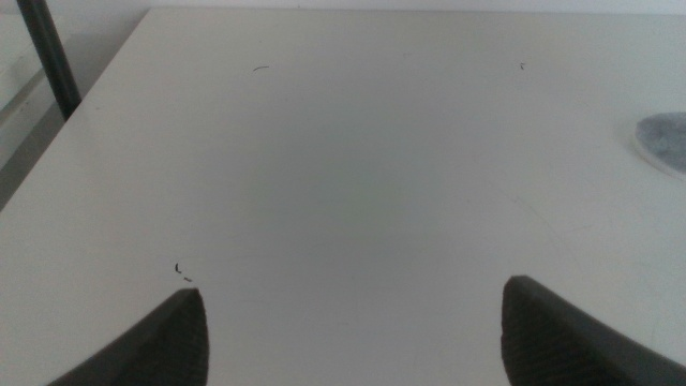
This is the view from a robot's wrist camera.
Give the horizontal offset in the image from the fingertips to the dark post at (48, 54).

My estimate is 23.2 cm to the left.

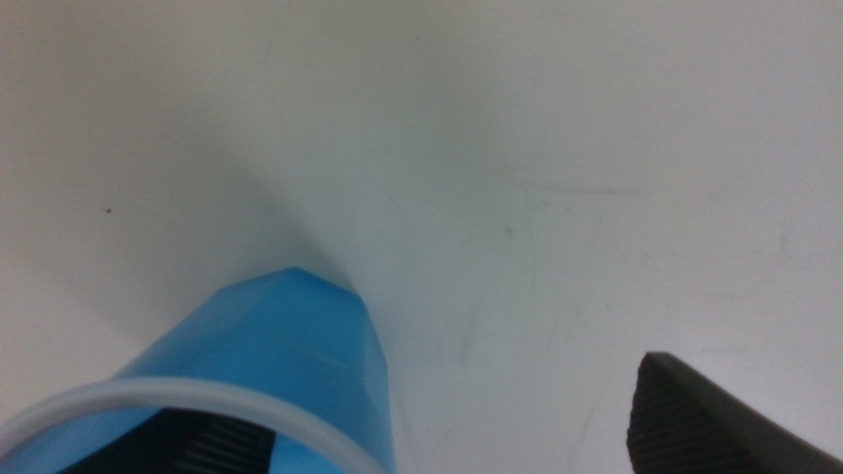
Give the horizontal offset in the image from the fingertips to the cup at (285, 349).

My estimate is 3.6 cm to the left.

